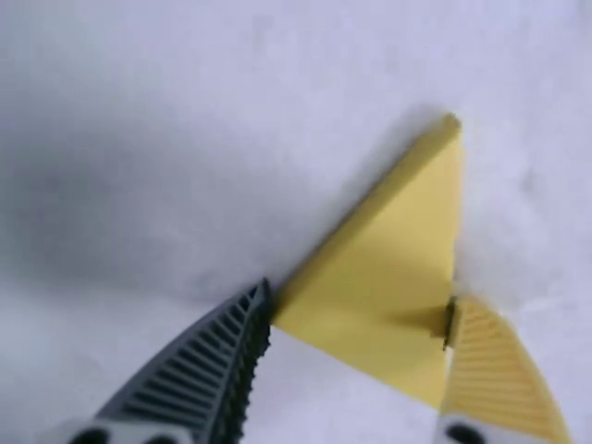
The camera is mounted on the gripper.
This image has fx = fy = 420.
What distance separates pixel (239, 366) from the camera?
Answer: Depth: 9 cm.
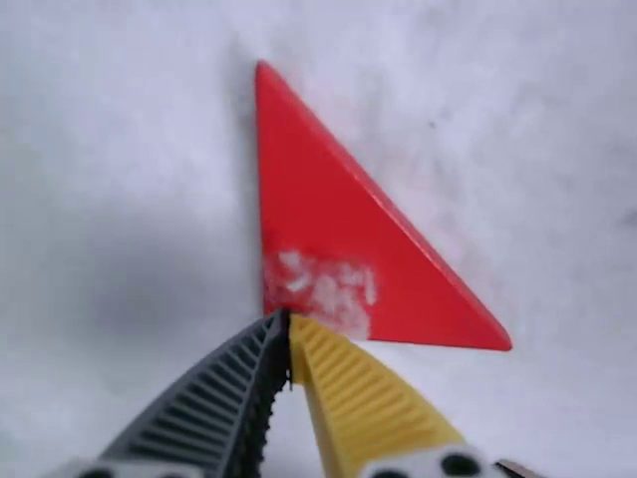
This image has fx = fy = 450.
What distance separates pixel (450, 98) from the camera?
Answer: Depth: 10 cm.
